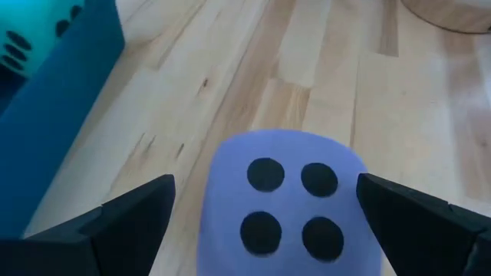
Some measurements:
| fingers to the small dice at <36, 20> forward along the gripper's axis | 10 centimetres. |
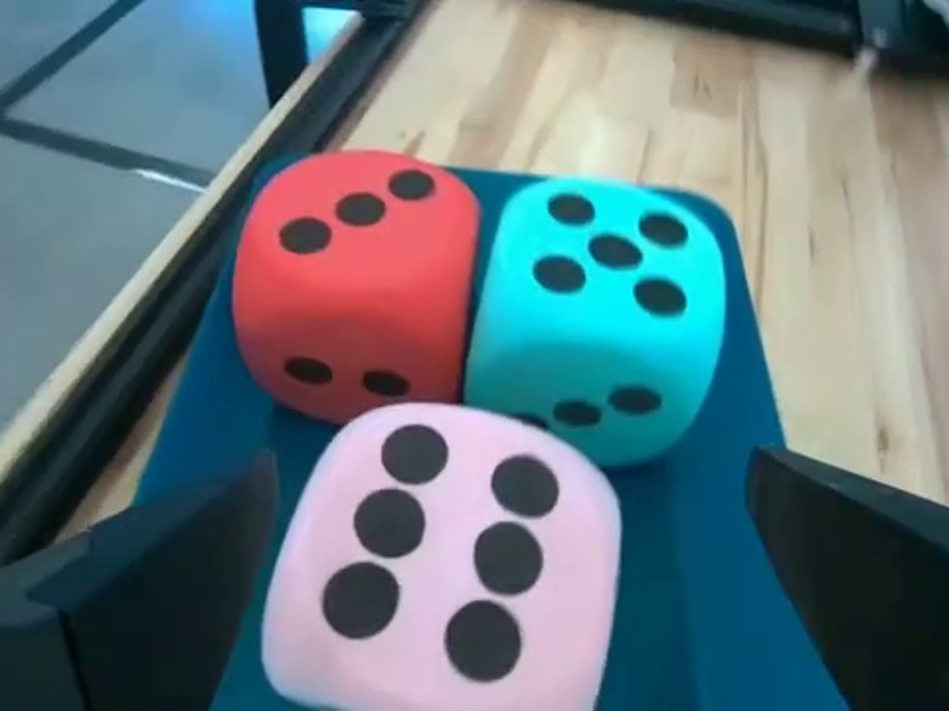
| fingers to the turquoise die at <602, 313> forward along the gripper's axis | 9 centimetres. |
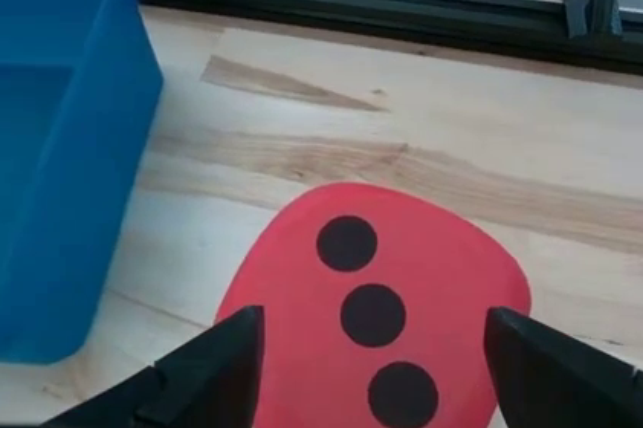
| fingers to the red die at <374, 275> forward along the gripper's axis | 3 centimetres. |
